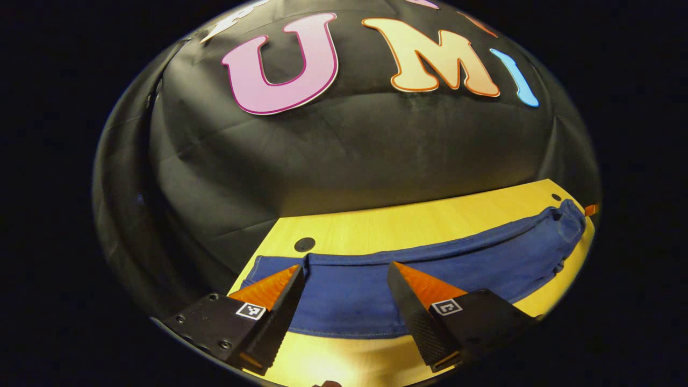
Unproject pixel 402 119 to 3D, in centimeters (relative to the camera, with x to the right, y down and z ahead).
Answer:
(12.7, -19.3, 32.7)

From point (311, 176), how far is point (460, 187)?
41.5 cm

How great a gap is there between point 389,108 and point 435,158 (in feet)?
0.574

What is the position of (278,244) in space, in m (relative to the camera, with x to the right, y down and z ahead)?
(-0.171, 0.141, 0.411)

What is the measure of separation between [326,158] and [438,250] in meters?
0.327

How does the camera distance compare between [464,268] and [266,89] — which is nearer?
[464,268]

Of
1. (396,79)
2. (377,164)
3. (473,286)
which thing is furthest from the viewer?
(377,164)

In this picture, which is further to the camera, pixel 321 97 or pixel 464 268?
pixel 321 97

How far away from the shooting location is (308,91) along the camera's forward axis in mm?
297

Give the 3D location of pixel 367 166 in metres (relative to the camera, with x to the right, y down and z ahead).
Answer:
(0.055, -0.082, 0.400)

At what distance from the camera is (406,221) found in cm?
40.0

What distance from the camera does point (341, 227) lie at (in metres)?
0.431

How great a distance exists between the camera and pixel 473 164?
0.362 meters

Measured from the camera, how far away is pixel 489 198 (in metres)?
0.381

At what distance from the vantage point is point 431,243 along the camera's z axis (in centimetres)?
31.5

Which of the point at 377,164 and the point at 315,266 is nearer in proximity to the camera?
the point at 315,266

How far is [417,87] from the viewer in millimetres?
275

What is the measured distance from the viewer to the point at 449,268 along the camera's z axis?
0.769 ft

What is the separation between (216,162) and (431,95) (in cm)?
59.2

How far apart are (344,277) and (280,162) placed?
1.091 ft

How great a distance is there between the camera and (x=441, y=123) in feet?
1.048

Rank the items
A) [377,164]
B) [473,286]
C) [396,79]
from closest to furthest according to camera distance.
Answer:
1. [473,286]
2. [396,79]
3. [377,164]

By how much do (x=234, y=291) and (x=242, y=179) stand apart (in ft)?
1.102
